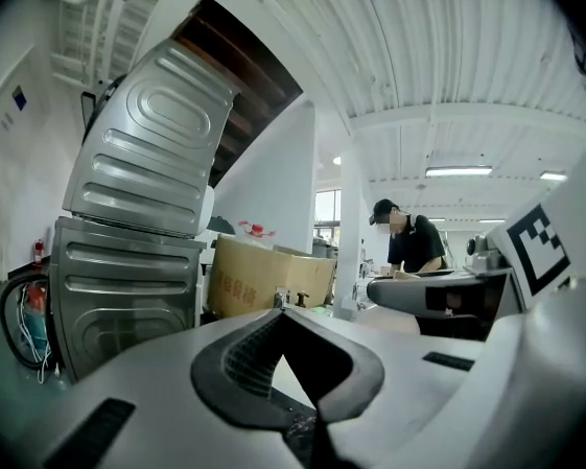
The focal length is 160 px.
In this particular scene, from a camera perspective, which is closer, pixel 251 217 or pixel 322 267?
pixel 322 267

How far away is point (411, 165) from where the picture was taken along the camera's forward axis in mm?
2487

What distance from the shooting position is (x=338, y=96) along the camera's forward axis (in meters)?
1.35

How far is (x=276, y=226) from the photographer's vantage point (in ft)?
4.53

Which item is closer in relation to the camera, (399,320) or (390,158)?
(399,320)

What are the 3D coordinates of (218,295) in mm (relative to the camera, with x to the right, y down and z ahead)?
(-420, 349, 815)

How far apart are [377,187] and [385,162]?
0.82 metres

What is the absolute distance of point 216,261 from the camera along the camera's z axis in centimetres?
87.1

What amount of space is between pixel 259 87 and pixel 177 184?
4.862 feet

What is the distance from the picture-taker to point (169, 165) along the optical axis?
44.2 cm

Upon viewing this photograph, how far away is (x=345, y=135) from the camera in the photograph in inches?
70.84

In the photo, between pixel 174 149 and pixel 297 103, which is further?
pixel 297 103

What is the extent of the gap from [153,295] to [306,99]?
210.3 cm

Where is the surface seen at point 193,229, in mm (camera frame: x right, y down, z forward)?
(-377, -20, 538)

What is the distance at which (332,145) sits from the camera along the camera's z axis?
2046 millimetres

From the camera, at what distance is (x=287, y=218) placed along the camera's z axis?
1.33m

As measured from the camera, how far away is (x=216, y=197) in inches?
79.37

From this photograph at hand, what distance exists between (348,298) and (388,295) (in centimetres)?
137.0

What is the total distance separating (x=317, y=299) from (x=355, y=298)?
785mm

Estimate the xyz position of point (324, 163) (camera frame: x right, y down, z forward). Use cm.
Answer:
(60.3, -134.2, 282.8)

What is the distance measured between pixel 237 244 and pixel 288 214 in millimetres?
649

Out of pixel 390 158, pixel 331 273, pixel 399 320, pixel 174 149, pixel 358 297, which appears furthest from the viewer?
pixel 390 158

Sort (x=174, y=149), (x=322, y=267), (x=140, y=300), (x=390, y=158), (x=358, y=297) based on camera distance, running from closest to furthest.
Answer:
(x=140, y=300), (x=174, y=149), (x=322, y=267), (x=358, y=297), (x=390, y=158)
